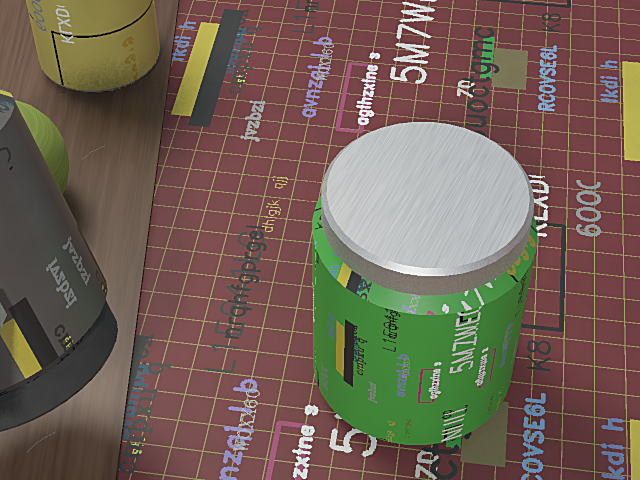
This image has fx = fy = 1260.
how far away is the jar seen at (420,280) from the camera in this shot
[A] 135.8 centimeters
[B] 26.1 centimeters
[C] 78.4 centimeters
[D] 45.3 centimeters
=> [D] 45.3 centimeters
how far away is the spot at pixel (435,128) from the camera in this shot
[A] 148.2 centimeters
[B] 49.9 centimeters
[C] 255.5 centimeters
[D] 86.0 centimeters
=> [B] 49.9 centimeters
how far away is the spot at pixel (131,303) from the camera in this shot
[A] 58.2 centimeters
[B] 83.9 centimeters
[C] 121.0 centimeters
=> [A] 58.2 centimeters
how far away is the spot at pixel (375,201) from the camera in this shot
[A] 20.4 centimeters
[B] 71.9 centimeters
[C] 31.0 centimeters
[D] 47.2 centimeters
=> [D] 47.2 centimeters
